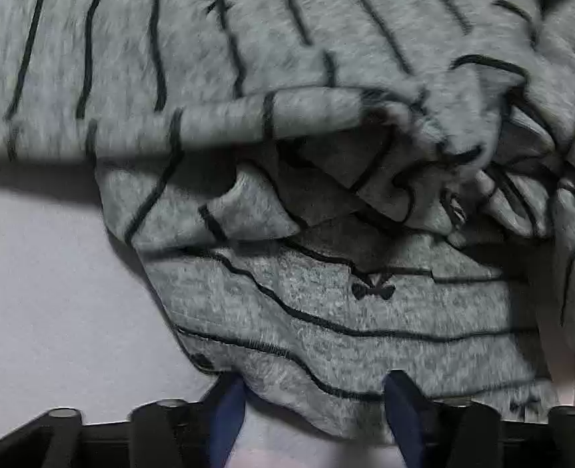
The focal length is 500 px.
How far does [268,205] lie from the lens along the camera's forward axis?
13.0cm

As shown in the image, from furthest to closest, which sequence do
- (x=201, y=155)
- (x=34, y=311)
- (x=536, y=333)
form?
1. (x=536, y=333)
2. (x=201, y=155)
3. (x=34, y=311)

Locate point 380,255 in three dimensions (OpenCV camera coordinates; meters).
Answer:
(0.029, 0.006, 0.154)

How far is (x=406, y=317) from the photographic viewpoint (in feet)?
0.497

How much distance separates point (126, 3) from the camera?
0.151 meters

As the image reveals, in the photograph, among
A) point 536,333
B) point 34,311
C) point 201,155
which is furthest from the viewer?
point 536,333

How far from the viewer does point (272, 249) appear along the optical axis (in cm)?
13.9

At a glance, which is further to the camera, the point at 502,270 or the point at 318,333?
the point at 502,270

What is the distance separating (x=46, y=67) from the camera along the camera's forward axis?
0.133 metres

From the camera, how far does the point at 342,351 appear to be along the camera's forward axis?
5.43 inches

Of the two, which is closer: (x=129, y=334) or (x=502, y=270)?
(x=129, y=334)

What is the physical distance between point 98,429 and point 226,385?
36 millimetres

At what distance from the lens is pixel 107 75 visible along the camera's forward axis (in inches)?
5.40

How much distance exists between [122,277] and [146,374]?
0.083 ft

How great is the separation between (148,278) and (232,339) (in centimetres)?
2.7

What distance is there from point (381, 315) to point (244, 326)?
0.151 ft

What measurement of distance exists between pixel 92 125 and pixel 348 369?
0.325 ft

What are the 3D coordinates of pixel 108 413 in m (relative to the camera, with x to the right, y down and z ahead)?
(-0.043, 0.042, 0.107)

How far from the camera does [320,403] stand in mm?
128

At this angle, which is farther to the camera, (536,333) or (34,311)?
(536,333)

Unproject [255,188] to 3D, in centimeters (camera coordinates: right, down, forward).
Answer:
(-0.8, -1.2, 12.7)

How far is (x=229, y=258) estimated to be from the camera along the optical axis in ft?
0.433

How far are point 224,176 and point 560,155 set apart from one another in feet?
0.349
